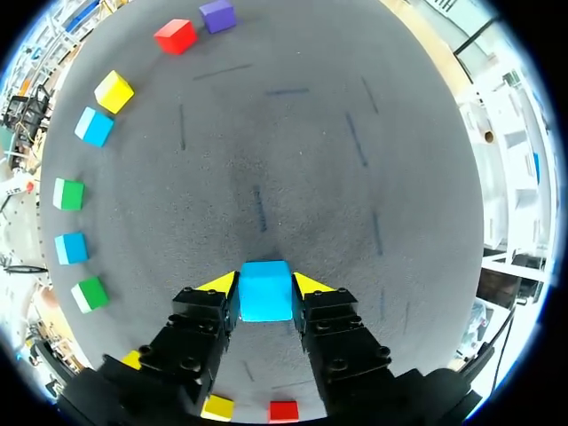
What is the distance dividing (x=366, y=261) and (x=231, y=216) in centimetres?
10.6

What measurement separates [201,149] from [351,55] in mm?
171

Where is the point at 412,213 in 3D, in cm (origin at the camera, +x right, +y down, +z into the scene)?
(11.9, 0.5, 12.7)

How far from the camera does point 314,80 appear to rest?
128mm

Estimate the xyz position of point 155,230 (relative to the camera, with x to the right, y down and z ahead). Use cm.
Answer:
(-9.0, 1.8, 12.4)

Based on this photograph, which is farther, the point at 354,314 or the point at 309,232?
the point at 309,232

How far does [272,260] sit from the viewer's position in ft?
0.41

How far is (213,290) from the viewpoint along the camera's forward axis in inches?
2.96

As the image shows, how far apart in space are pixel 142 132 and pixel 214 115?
69 mm

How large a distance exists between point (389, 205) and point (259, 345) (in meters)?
0.15

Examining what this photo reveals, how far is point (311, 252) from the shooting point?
0.413 ft

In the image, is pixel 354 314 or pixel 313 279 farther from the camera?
pixel 313 279

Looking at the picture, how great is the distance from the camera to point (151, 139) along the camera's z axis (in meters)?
0.13

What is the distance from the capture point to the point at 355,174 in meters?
0.13

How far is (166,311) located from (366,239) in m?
0.17

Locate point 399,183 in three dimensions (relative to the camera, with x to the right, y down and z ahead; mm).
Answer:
(105, -20, 127)

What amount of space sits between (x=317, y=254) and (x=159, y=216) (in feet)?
0.39

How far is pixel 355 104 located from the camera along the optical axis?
0.13 m

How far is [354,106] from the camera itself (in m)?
0.13

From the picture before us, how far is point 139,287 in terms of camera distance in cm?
12.3
